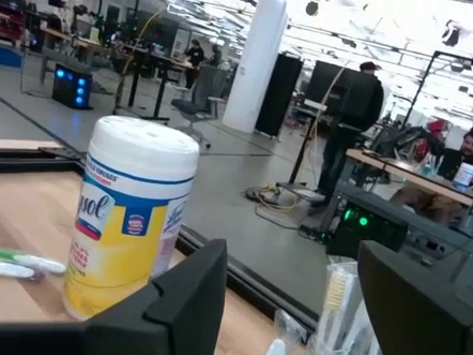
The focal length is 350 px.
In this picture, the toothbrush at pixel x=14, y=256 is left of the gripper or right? left
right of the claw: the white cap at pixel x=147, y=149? nope
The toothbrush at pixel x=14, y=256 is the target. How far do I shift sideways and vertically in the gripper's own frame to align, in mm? left by 308 mm, then down by 162 mm
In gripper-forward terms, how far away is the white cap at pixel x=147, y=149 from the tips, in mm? approximately 213 mm
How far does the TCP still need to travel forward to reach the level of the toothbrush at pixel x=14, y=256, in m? approximately 0.268 m
